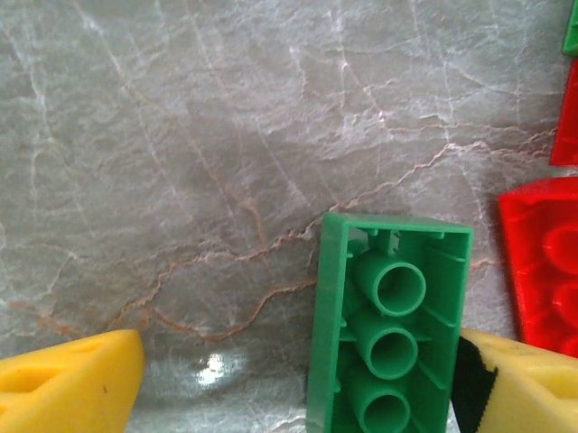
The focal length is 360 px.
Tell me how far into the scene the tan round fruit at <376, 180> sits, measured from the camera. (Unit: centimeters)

not in this picture

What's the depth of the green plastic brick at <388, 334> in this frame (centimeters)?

9.2 cm

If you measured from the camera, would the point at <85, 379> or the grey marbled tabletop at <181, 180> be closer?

the point at <85, 379>

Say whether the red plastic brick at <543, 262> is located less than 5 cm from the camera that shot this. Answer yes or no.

no

